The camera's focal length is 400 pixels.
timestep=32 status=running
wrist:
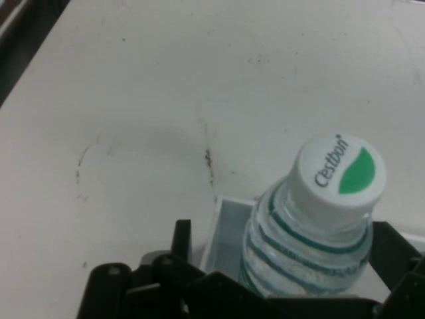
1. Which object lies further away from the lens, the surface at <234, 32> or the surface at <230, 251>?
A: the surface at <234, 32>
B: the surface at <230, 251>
A
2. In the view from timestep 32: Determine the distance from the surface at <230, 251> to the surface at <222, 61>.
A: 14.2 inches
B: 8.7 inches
B
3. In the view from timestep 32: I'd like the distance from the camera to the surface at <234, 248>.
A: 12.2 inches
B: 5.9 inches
A
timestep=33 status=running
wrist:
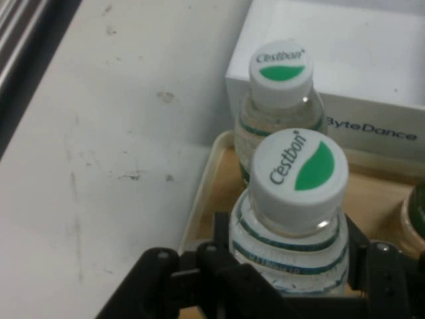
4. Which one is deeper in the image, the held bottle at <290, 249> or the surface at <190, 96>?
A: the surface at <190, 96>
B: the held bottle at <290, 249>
A
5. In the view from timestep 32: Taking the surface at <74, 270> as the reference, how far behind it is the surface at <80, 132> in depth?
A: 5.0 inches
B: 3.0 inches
B
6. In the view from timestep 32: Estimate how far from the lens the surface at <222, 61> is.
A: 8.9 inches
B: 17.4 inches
B
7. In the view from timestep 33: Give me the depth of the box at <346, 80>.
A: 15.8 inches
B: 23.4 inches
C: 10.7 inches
A
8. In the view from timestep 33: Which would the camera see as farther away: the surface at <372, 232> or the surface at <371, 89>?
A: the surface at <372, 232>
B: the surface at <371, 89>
B
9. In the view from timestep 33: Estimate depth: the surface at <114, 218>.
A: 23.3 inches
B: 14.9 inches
B
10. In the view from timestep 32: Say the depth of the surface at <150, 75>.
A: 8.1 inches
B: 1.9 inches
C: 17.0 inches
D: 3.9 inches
C
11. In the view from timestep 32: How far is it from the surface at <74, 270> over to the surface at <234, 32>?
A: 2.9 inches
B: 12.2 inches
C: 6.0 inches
B
